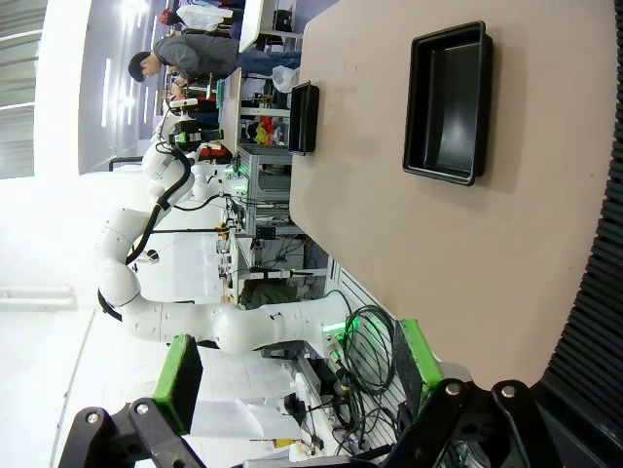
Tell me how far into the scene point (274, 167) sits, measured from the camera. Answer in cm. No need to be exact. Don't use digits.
two hundred ninety-six centimetres
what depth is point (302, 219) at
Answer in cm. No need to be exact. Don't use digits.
ninety-seven centimetres
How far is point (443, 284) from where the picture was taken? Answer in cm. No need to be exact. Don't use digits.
forty-four centimetres
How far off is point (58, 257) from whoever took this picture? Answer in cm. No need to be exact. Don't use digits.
three hundred sixty-two centimetres
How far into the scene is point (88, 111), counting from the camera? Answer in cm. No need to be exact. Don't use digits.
three hundred sixty centimetres
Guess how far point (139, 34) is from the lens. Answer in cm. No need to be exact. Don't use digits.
five hundred thirty-nine centimetres
